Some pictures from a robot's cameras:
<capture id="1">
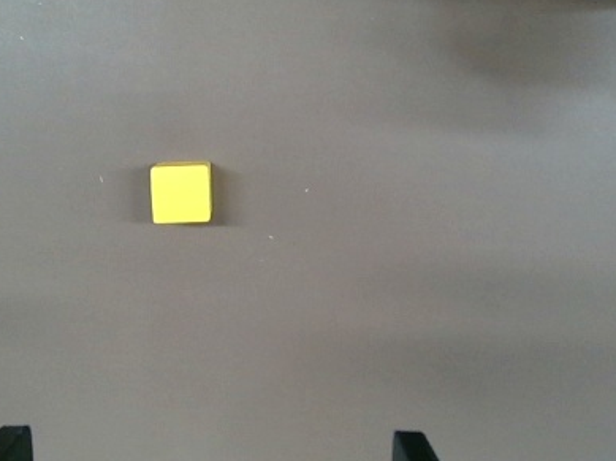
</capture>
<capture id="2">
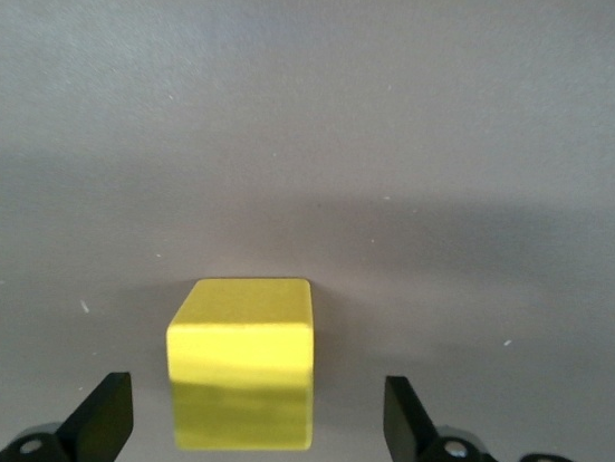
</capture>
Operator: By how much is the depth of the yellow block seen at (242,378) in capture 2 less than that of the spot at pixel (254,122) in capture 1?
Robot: 0.416 metres.
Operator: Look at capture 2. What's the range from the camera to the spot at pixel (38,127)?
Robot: 0.175 metres.
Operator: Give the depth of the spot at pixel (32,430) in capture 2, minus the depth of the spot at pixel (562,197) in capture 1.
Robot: -0.407 metres.
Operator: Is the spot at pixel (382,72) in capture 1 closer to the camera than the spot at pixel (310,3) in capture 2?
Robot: No.
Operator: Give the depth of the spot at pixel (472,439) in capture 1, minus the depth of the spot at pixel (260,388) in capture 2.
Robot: 0.498 metres.
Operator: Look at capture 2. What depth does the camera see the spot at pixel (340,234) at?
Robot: 0.186 metres.
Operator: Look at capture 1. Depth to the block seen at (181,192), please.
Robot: 0.520 metres.
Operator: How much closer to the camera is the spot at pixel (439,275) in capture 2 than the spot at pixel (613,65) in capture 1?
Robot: 0.393 metres.
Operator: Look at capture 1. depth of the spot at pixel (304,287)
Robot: 0.598 metres.
